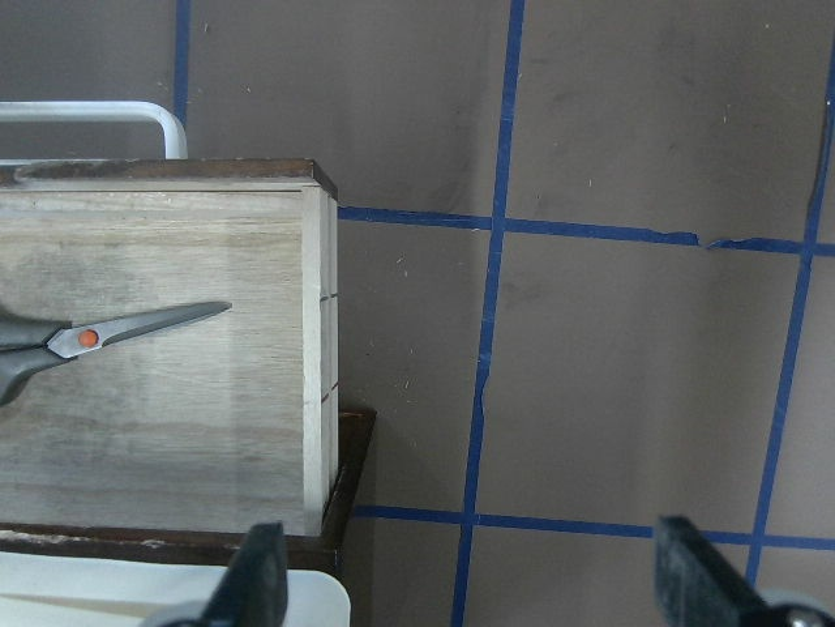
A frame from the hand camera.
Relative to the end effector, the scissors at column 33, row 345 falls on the left.
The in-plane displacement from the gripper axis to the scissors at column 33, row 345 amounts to 23.5 cm left and 2.1 cm up.
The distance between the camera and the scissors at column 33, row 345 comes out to 34.5 cm.
